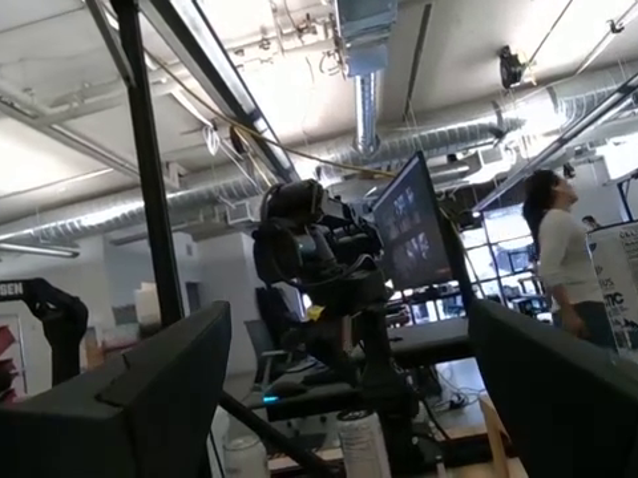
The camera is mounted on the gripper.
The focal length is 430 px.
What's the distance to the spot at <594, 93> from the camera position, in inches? 169 in
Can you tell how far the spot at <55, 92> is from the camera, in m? 3.03 m
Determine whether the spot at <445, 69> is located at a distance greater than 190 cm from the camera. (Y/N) Y
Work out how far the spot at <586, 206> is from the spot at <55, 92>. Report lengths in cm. 577 cm
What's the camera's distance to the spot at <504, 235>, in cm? 562 cm
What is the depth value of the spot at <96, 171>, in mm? 4298 mm
